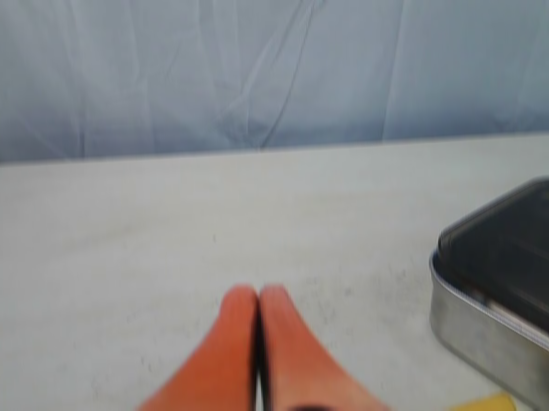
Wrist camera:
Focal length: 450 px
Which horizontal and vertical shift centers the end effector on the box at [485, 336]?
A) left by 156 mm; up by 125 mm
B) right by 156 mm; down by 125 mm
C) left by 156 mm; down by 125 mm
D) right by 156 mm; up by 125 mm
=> B)
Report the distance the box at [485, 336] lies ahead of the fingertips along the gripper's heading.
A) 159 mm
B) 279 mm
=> A)
